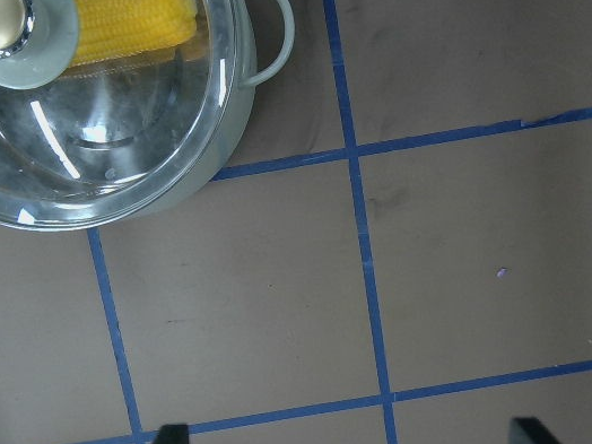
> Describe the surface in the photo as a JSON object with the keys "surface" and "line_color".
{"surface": "flat grey-brown surface", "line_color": "blue"}
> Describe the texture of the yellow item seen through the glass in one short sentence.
It has a bumpy texture of small kernels in rows, like corn on the cob.
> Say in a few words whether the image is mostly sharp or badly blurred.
Mostly sharp
> The surface at (480, 110) is how far from the pot at (231, 136)? No need to be exact.
9in
> Is it more than 9.3in from the camera to the pot at (231, 136)?
yes
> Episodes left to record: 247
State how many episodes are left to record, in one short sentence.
There are 247 episodes left to record.
